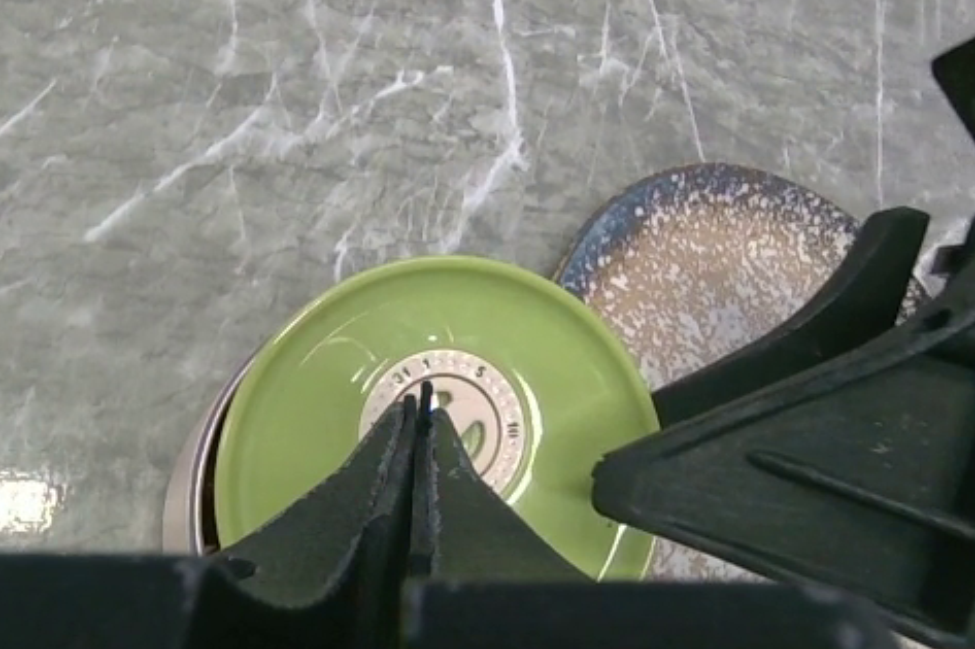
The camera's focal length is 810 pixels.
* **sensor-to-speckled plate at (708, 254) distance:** 369 millimetres
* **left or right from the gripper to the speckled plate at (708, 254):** right
